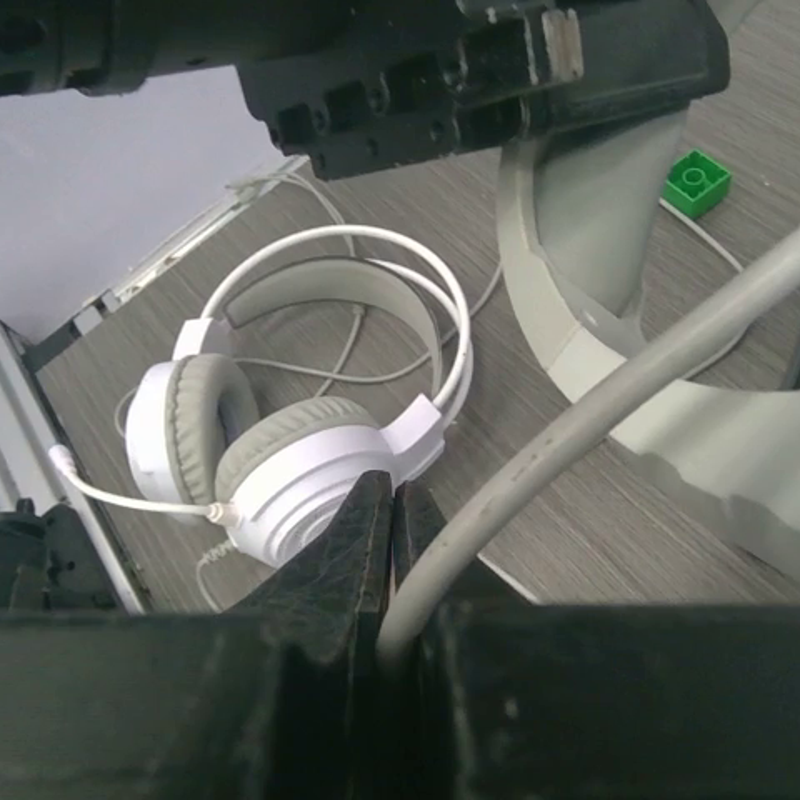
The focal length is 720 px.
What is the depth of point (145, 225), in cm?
63.8
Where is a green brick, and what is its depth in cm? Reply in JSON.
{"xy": [700, 179], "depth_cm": 45.9}
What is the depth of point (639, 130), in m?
0.15
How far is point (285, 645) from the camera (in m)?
0.04
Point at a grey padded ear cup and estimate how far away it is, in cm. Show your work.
Position in the image: (317, 415)
Edge pixels: (218, 474), (358, 404)
Span in pixels = sqrt((358 - 218)^2 + (474 - 404)^2) = 157 px
Real span ≈ 8.1 cm
Distance = focal length * real span / span in pixels = 720 * 8.1 / 157 = 37.1 cm
